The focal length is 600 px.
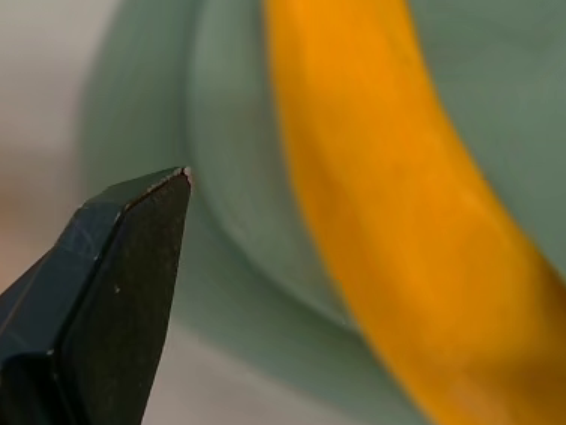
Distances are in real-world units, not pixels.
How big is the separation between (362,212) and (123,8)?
0.290ft

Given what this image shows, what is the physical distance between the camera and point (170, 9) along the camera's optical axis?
151mm

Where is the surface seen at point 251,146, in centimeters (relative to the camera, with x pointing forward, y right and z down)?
(13.9, -0.7, -1.5)

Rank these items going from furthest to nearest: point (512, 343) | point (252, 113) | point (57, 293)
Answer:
point (252, 113)
point (512, 343)
point (57, 293)

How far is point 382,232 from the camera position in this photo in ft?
0.341

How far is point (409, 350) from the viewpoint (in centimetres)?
10.1

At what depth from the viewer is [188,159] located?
0.138m

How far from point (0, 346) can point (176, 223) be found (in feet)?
0.132

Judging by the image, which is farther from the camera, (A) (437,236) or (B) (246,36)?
(B) (246,36)

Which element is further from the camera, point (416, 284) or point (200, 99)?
point (200, 99)

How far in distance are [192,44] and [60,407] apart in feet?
0.335

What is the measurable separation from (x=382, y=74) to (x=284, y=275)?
0.047 metres

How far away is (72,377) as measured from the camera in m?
0.066

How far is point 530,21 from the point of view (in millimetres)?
147

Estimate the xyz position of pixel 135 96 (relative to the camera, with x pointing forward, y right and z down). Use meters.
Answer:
(0.144, -0.035, -0.028)

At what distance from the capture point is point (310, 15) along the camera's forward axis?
114 mm

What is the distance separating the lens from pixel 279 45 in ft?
0.389

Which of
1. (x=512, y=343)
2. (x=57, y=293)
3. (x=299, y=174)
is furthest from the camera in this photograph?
(x=299, y=174)

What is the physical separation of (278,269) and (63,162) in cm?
5.6

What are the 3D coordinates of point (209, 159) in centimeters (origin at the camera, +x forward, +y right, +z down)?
(13.8, -1.7, -1.2)

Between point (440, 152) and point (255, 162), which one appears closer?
point (440, 152)

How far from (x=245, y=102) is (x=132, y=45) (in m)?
0.033

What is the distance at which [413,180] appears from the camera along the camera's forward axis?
0.106 metres
